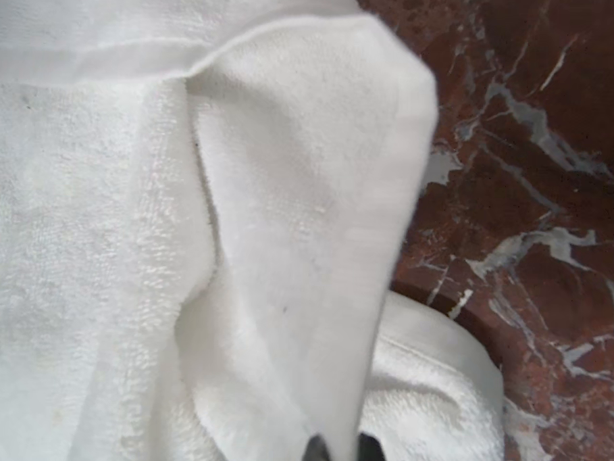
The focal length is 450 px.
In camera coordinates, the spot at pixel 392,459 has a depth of 162 millimeters.
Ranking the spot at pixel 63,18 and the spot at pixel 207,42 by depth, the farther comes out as the spot at pixel 63,18.
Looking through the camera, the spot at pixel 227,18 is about 158 millimeters away.
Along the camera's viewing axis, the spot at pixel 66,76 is 185 millimeters out.
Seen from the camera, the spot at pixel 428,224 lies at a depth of 168 millimeters.
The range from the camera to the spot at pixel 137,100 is 168 millimeters.
